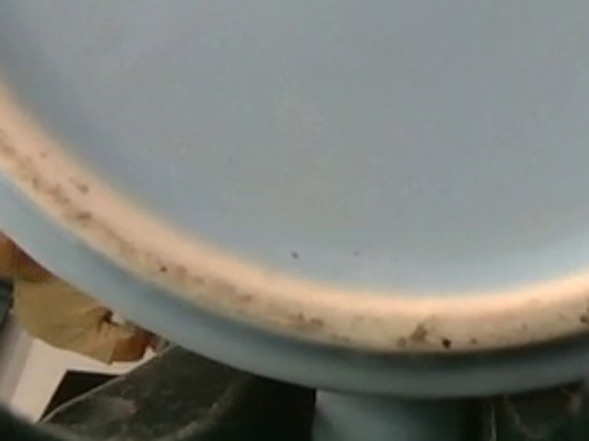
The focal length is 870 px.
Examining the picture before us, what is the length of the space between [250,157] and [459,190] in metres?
0.017

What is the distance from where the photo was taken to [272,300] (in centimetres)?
7.0

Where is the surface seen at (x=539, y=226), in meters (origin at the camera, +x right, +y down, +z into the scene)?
(0.020, 0.001, 0.069)

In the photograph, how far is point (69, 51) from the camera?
0.234 ft

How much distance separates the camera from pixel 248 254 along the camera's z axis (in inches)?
2.79

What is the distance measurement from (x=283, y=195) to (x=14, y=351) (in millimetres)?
2846

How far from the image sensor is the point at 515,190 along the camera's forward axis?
0.227 feet

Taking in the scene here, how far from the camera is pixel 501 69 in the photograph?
68mm

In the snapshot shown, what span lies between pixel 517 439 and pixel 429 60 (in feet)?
0.099

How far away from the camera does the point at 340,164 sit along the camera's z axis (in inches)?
2.78

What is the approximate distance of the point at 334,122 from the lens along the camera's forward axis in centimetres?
7.0

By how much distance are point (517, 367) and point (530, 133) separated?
0.064 ft

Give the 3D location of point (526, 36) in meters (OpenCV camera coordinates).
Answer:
(0.019, -0.015, 0.068)

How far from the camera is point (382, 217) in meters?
0.071

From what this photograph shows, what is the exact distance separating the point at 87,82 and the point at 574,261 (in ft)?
0.136

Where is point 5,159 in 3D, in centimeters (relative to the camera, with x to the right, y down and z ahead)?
(-2.2, -0.5, 7.0)

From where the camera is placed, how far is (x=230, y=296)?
0.231 ft

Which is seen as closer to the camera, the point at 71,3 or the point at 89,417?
the point at 89,417

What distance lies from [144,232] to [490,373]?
3.0 cm

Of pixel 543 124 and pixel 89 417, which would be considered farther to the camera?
pixel 543 124

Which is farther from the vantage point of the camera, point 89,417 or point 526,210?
point 526,210
